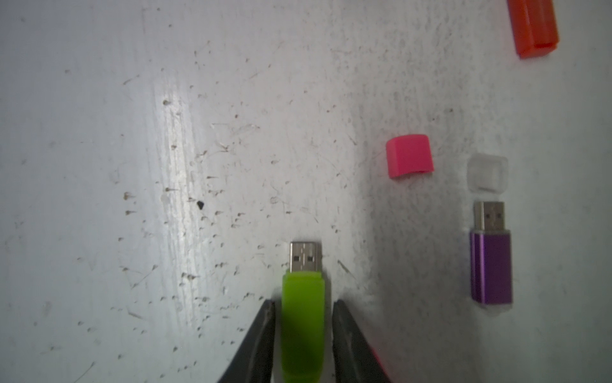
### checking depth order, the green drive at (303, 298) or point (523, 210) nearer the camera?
the green drive at (303, 298)

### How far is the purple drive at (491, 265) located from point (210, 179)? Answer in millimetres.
135 mm

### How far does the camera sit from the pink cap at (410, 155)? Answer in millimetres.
98 mm

